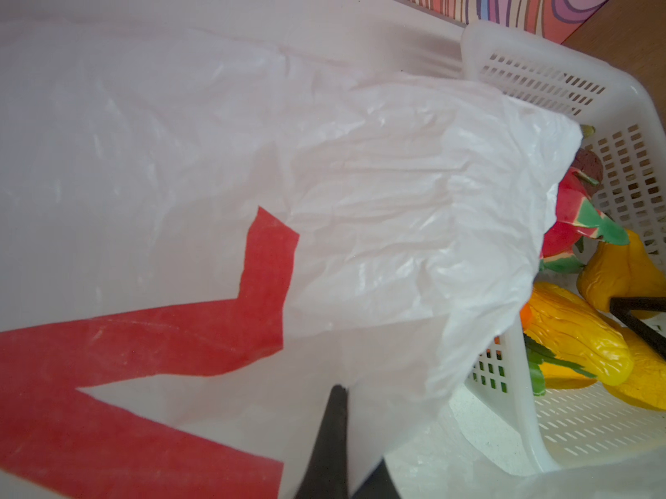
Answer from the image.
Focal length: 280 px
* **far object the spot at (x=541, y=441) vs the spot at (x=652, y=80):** The spot at (x=652, y=80).
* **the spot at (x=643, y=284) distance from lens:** 0.253 meters.
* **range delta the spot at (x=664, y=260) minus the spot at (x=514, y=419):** 0.100 meters.
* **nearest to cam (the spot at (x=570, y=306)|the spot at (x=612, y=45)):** The spot at (x=570, y=306).
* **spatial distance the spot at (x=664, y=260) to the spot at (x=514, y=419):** 0.278 meters.
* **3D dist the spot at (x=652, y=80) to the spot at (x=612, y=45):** 0.093 meters.
